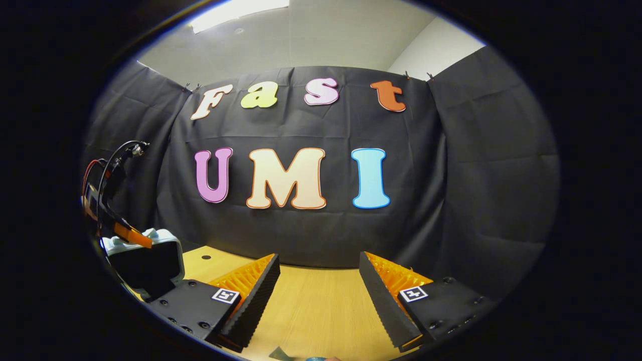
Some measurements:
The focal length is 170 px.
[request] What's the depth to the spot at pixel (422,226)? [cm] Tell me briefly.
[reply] Close to 72.2 cm.
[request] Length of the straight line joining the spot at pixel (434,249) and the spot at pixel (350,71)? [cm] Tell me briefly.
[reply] About 137.5 cm, straight-line.
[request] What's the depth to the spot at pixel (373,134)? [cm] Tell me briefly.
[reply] Estimated at 74.5 cm.
